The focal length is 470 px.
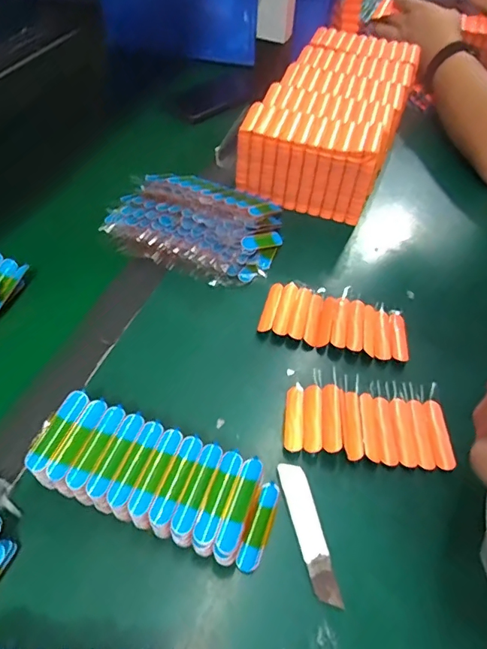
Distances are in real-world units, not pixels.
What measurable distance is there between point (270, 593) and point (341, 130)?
467 millimetres

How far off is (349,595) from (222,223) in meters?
0.349

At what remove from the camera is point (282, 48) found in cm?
65.8

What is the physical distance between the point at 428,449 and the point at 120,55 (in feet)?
2.749

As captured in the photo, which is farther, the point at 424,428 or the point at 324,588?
the point at 424,428

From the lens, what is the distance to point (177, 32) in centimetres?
81.4

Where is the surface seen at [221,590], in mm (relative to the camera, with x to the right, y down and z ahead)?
(-15, 178, 317)

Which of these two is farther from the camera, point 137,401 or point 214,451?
point 137,401

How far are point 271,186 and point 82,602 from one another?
45.2cm

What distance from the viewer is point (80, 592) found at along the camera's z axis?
1.024 ft

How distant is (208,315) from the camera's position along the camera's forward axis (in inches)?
18.73

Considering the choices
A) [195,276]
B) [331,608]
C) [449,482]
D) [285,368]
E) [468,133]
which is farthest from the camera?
[468,133]

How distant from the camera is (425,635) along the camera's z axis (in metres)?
0.309

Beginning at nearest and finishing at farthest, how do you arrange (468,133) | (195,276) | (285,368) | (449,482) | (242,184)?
(449,482) < (285,368) < (195,276) < (242,184) < (468,133)

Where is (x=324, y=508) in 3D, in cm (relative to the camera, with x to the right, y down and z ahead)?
(6.1, 13.8, 35.5)

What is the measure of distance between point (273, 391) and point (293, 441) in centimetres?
5.5

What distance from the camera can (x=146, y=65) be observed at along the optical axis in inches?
33.77

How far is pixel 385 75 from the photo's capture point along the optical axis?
642 millimetres

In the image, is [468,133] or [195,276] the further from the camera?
[468,133]

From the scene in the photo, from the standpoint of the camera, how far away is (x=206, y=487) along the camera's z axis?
1.050ft

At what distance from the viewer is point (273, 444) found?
384 mm

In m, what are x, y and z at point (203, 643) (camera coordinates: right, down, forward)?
(-0.026, 0.202, 0.300)

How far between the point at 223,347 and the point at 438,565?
0.812 feet
